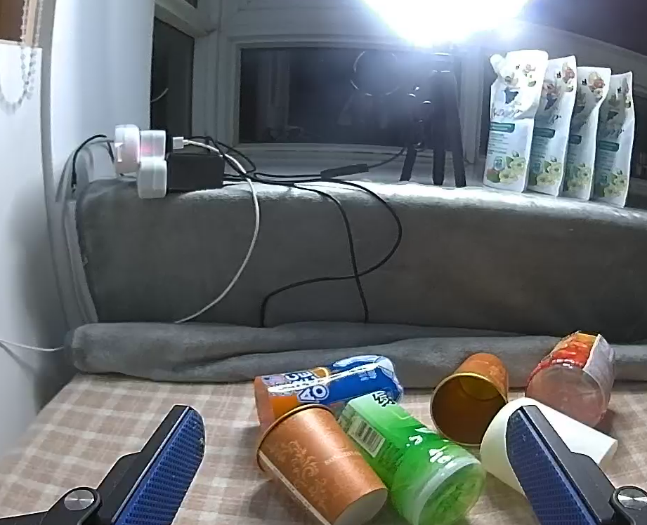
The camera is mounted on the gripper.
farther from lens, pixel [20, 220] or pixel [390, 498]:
pixel [20, 220]
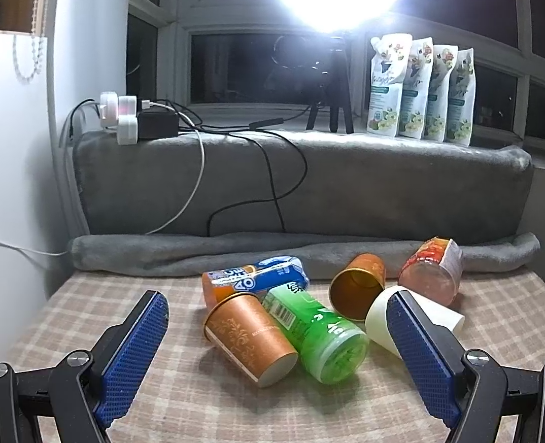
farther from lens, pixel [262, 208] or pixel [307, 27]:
pixel [307, 27]
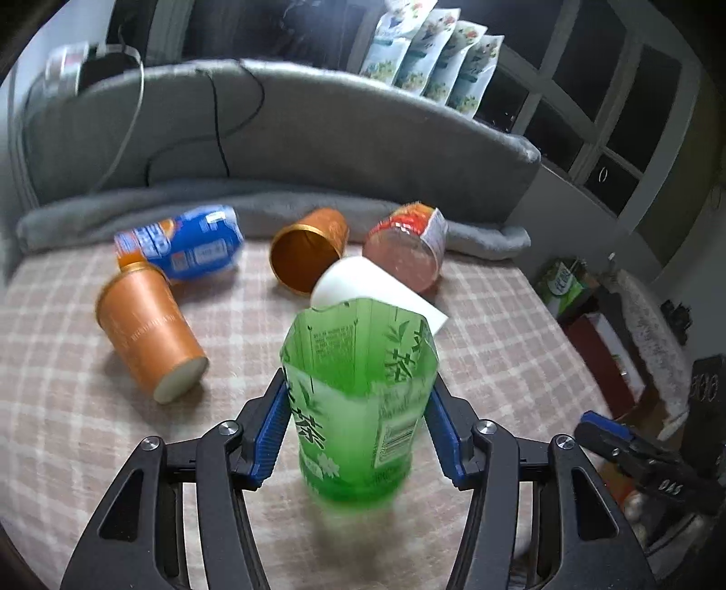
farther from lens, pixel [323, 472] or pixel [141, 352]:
pixel [141, 352]
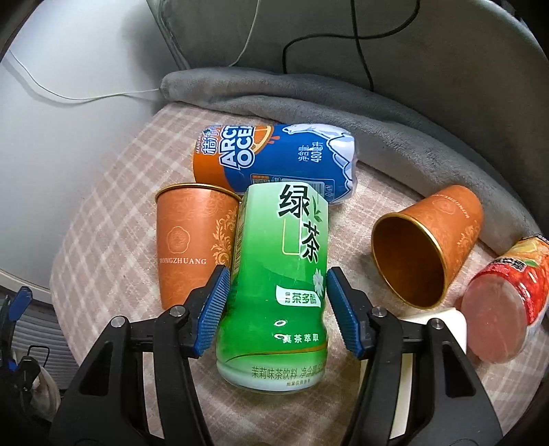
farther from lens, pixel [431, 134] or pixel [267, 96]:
pixel [267, 96]
